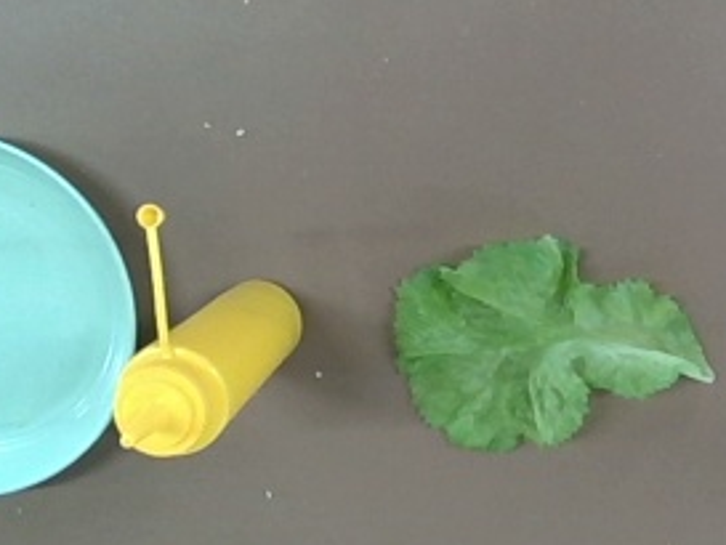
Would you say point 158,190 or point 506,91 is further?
point 158,190

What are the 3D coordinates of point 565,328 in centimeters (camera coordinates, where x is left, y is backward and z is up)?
(-10.7, -53.9, -3.0)

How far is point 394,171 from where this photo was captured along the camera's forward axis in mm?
548

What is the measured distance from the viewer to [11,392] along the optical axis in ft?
1.97

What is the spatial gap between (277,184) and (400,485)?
0.18 metres

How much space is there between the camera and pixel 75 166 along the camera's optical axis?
57.7 cm

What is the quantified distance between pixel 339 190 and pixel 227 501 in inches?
7.40

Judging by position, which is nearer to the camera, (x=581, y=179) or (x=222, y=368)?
(x=222, y=368)

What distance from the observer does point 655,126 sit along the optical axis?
0.52 m

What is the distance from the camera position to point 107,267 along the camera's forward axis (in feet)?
1.87

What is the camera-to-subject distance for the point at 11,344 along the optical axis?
0.60m

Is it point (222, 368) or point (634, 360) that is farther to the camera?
point (634, 360)

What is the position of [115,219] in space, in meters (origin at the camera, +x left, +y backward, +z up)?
(0.131, -0.579, 0.029)

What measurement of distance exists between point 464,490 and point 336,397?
0.287ft

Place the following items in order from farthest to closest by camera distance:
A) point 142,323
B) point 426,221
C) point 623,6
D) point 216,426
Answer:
point 142,323, point 426,221, point 623,6, point 216,426

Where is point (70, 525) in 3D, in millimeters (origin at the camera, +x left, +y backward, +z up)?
(163, -618, -142)

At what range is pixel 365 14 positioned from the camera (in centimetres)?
53.5

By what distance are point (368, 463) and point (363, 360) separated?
0.06 m

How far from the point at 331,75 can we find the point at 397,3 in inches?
2.01

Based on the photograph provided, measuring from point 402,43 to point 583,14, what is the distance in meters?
0.10

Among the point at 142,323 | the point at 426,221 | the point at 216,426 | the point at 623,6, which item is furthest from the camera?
the point at 142,323

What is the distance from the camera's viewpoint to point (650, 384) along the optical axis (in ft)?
1.73

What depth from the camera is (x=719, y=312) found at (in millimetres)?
532
